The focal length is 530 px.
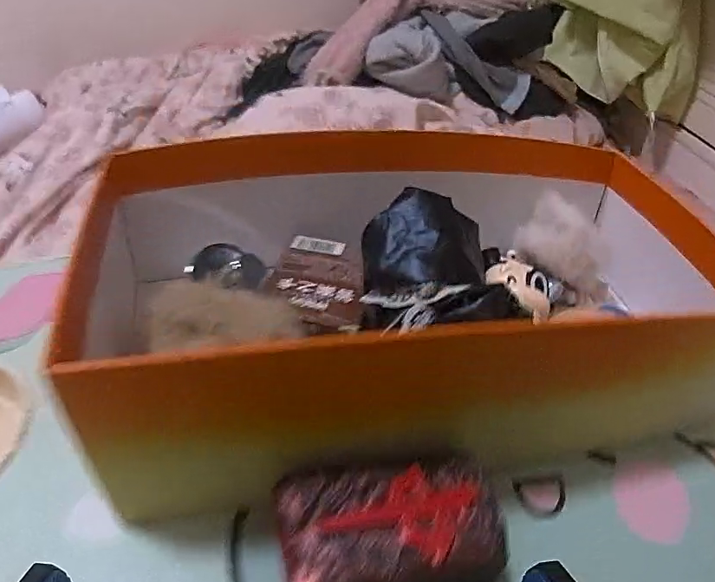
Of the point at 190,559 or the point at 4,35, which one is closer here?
the point at 190,559

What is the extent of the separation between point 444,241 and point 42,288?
0.191 m

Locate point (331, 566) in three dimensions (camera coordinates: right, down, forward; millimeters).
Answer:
(-5, 63, 110)

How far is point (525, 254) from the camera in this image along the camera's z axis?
0.750 ft

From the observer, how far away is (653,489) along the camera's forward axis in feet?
0.545

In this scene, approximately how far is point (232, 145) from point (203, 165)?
0.014 meters

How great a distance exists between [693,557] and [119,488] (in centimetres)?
19.0

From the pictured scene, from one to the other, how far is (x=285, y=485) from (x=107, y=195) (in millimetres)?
128

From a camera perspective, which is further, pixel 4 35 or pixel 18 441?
pixel 4 35

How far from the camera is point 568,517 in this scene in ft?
0.507

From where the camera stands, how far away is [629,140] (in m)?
0.990

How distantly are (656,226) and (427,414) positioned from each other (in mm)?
171

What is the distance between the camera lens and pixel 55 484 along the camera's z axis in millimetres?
147

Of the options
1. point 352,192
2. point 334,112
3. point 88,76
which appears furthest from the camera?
point 88,76

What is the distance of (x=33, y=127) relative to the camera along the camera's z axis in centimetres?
91.3

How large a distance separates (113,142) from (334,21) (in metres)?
0.737

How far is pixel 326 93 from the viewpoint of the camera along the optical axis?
0.597 metres

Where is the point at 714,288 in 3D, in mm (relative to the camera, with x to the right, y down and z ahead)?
(152, -10, 191)

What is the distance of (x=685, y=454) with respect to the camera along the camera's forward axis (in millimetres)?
181

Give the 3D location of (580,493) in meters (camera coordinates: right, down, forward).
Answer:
(0.078, 0.065, 0.163)

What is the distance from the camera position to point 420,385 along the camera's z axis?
0.406 ft

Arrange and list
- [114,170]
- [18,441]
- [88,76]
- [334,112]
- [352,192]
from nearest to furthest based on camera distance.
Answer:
[18,441] < [114,170] < [352,192] < [334,112] < [88,76]

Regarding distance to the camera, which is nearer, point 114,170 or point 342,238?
point 114,170
